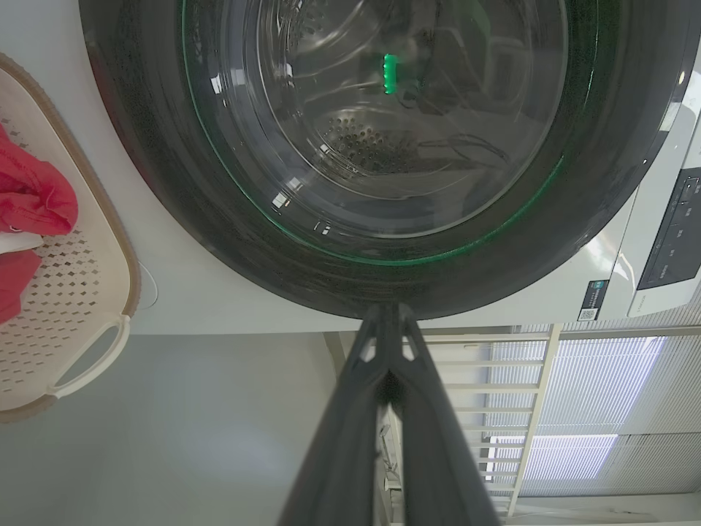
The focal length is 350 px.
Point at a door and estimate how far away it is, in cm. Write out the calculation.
Pixel: (607, 182)
Opposite edges: (131, 159), (653, 159)
Apparent span = 653 - 131 = 522 px
True span ≈ 47.7 cm
Distance = focal length × true span / apparent span = 350 × 47.7 / 522 = 32.0 cm
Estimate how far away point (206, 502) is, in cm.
77.5
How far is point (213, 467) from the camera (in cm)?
80.9
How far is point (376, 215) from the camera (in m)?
0.408
